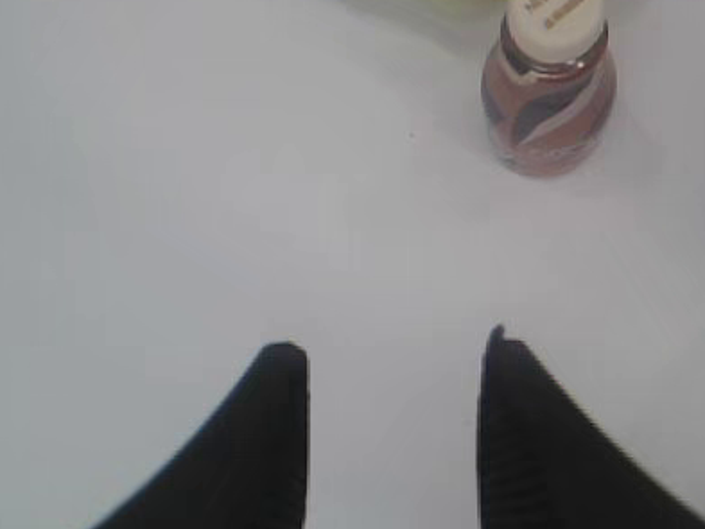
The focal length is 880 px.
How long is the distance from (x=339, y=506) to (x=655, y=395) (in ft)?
0.52

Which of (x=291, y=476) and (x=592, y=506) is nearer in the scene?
(x=592, y=506)

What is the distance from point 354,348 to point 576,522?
0.37 metres

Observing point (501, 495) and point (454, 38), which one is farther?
point (454, 38)

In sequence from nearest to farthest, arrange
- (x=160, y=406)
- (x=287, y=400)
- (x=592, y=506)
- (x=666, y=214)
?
(x=592, y=506) → (x=287, y=400) → (x=666, y=214) → (x=160, y=406)

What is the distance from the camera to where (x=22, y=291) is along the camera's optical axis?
486 mm

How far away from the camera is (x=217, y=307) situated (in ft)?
1.52

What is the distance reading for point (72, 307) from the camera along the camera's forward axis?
1.574ft

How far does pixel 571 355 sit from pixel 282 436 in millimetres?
350

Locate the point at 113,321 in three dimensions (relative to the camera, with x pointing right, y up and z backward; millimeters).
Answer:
(-125, -29, -475)

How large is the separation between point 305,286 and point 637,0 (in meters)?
0.22

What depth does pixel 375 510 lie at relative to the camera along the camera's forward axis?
1.444ft

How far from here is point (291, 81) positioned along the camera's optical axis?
46.6 centimetres

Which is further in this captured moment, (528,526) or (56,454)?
(56,454)

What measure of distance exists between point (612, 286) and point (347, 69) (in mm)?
175

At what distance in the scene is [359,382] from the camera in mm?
446

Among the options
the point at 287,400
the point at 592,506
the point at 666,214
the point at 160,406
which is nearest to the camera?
the point at 592,506

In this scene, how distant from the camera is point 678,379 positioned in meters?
0.42

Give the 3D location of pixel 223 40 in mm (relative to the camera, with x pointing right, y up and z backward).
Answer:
(-71, 123, -476)

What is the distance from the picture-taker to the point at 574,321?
1.406 feet

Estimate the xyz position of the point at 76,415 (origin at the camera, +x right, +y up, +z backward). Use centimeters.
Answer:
(-14.3, -7.7, -47.4)

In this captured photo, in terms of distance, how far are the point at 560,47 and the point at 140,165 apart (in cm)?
27.0

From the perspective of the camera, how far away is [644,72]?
432mm
